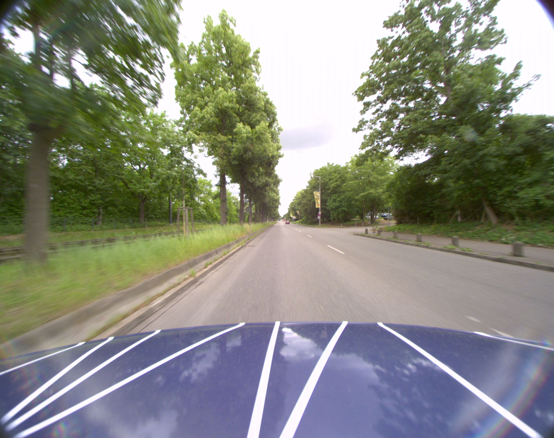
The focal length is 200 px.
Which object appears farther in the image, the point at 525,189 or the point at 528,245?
the point at 525,189

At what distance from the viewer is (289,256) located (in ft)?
30.9

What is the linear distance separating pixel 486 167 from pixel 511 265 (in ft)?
25.9

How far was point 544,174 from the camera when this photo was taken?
10.5 m

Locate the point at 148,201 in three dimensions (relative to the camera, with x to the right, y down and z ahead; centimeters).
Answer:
(-1976, -268, 3089)

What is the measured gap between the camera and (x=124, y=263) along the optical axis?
463 centimetres

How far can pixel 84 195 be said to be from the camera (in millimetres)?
19587

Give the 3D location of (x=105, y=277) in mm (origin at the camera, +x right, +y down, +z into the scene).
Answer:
(-3632, 1234, 4228)

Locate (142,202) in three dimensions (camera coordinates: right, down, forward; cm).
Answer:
(-1815, -228, 2711)

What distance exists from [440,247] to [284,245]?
8828 mm

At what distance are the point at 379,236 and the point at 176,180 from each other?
15.9 meters

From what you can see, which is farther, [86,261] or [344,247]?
[344,247]

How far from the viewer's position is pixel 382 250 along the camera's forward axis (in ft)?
36.1

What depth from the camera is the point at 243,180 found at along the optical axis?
2382 centimetres

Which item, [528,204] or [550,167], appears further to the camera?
[528,204]

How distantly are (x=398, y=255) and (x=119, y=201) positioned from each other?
28.7 metres

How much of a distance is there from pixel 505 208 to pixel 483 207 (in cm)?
188

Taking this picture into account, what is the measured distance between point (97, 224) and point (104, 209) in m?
2.46

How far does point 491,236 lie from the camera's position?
11541 millimetres

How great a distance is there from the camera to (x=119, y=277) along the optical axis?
4410 millimetres

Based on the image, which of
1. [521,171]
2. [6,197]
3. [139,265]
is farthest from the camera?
[6,197]

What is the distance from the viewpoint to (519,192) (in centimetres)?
1116

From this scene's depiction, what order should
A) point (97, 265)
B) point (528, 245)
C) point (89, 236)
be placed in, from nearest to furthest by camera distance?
point (97, 265) → point (528, 245) → point (89, 236)
